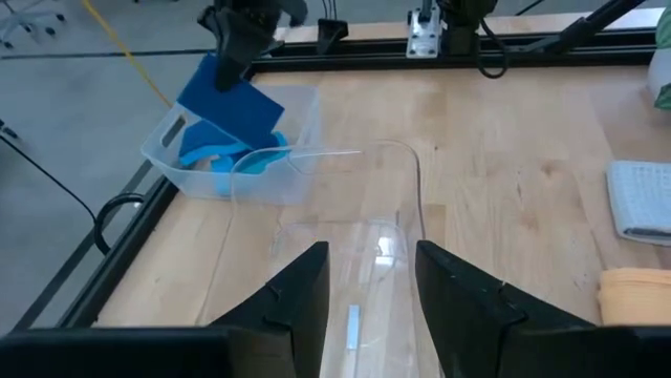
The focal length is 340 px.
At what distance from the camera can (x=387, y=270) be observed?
1.115 ft

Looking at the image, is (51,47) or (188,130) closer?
(188,130)

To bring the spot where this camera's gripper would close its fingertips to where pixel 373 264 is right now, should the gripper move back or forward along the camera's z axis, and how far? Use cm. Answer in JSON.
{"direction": "forward", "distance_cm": 23.7}

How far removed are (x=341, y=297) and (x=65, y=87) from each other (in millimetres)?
3330

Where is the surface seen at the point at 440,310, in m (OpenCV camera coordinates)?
(0.026, 0.029, 0.084)

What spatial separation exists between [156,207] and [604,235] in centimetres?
49.9

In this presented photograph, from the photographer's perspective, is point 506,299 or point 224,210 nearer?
point 506,299

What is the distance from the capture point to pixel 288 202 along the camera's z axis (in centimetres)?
41.4

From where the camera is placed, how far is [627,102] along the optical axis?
44.3 cm

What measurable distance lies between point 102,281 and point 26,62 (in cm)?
404.4

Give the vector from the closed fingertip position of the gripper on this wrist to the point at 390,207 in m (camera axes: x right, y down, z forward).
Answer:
(0.050, -0.002, 0.280)

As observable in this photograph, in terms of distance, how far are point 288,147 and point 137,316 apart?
251 mm

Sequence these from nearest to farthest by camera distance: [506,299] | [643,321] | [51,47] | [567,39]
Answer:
[506,299] < [643,321] < [567,39] < [51,47]

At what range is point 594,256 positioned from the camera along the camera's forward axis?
316mm

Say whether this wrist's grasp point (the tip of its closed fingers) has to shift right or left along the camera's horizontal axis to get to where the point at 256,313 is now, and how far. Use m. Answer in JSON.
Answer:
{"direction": "left", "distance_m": 0.025}

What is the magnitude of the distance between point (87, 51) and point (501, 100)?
149.89 inches

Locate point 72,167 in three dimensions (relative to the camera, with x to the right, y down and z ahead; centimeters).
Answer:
(-154.7, -14.5, 196.0)

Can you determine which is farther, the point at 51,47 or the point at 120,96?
the point at 51,47

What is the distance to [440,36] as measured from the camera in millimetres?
566

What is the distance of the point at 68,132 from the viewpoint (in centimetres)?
222.5

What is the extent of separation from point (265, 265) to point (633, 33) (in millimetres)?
628

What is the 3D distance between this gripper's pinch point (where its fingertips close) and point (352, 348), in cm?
22.0

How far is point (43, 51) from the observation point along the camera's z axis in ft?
10.642

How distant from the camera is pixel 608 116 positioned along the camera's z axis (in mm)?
432

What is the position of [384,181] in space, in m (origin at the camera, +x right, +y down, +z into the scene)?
(0.057, -0.014, 0.418)

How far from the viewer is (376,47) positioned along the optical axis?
607 mm

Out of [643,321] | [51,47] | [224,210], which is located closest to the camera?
[643,321]
